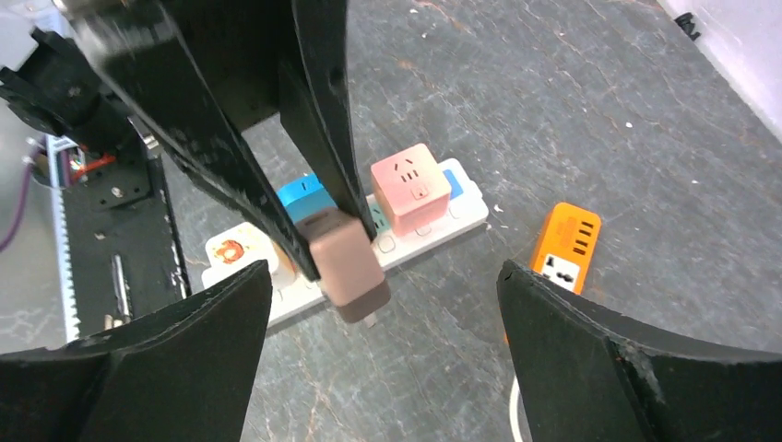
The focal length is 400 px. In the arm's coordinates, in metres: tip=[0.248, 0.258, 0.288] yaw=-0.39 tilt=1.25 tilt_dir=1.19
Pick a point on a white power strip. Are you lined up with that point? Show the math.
White power strip: pixel (297, 296)
Where the gripper would land if lowered vertically: (386, 288)
Error right in the picture ≈ -0.093 m
Error up in the picture ≈ 0.035 m (measured parallel to the ground, though from here the point appears below the landing spot)
Picture right, in the arm's axes = (cos(yaw), sin(yaw)) = (cos(-0.39), sin(-0.39)) = (0.925, -0.380)
Picture up, in the arm's axes = (-sin(yaw), cos(yaw)) = (0.380, 0.925)
Move = error right × picture right + error up × picture up = -0.093 × (0.925, -0.380) + 0.035 × (0.380, 0.925) = (-0.073, 0.068) m
Goal = tip + move = (0.248, 0.258) + (-0.073, 0.068) = (0.175, 0.326) m
Distance to move = √((-0.073)² + 0.068²) = 0.100 m
Lined up (within 0.02 m)? 0.100 ≥ 0.02, so no
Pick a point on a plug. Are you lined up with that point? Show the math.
Plug: pixel (305, 198)
Where the gripper would land if lowered vertically: (386, 288)
Error right in the picture ≈ -0.065 m
Error up in the picture ≈ 0.090 m
Picture right, in the arm's axes = (cos(yaw), sin(yaw)) = (cos(-0.39), sin(-0.39)) = (0.925, -0.380)
Picture up, in the arm's axes = (-sin(yaw), cos(yaw)) = (0.380, 0.925)
Move = error right × picture right + error up × picture up = -0.065 × (0.925, -0.380) + 0.090 × (0.380, 0.925) = (-0.026, 0.108) m
Goal = tip + move = (0.248, 0.258) + (-0.026, 0.108) = (0.222, 0.366) m
Distance to move = √((-0.026)² + 0.108²) = 0.111 m
Lined up (within 0.02 m)? 0.111 ≥ 0.02, so no
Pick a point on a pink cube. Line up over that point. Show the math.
Pink cube: pixel (411, 184)
Where the gripper would land if lowered vertically: (386, 288)
Error right in the picture ≈ 0.020 m
Error up in the picture ≈ 0.127 m
Picture right, in the arm's axes = (cos(yaw), sin(yaw)) = (cos(-0.39), sin(-0.39)) = (0.925, -0.380)
Picture up, in the arm's axes = (-sin(yaw), cos(yaw)) = (0.380, 0.925)
Move = error right × picture right + error up × picture up = 0.020 × (0.925, -0.380) + 0.127 × (0.380, 0.925) = (0.067, 0.110) m
Goal = tip + move = (0.248, 0.258) + (0.067, 0.110) = (0.315, 0.368) m
Distance to move = √(0.067² + 0.110²) = 0.129 m
Lined up to begin with (within 0.02 m)? 0.129 ≥ 0.02, so no
